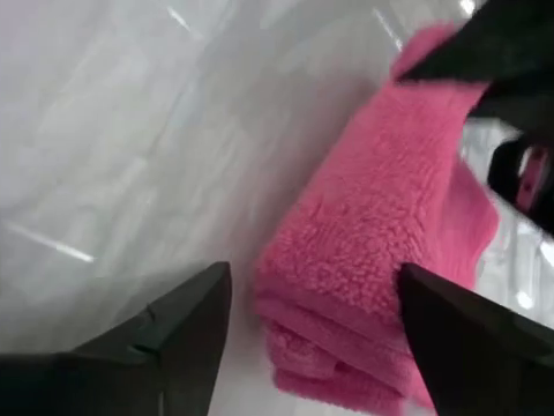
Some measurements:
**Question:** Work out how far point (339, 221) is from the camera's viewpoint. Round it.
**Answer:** Looks like 11 centimetres.

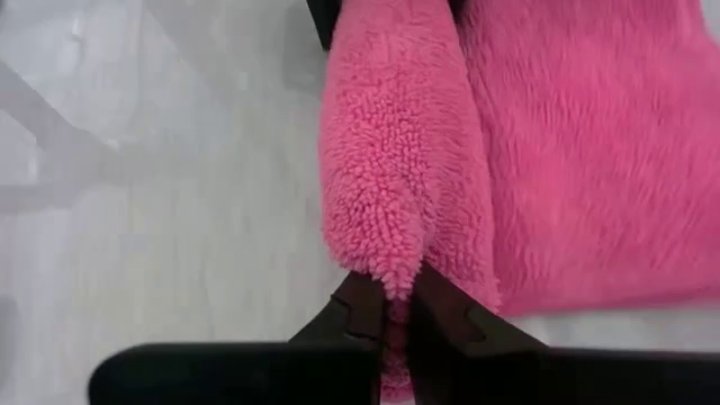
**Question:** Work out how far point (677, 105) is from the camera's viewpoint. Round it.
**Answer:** Looks like 15 centimetres.

